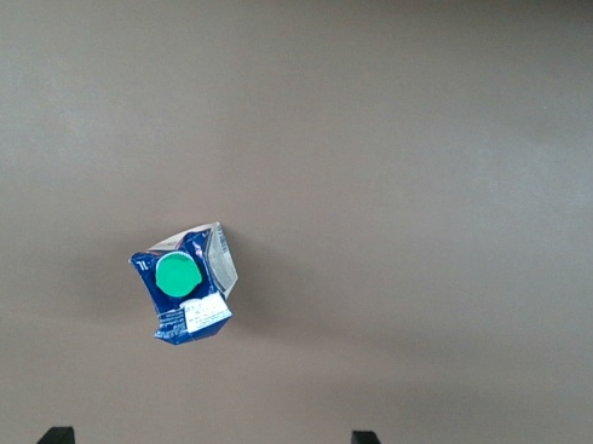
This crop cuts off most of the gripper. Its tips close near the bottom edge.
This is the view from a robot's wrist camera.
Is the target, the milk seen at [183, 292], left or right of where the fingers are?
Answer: left
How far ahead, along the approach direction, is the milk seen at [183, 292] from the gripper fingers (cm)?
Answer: 18.3
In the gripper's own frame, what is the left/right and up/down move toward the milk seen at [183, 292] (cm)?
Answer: left 3.5, up 2.4
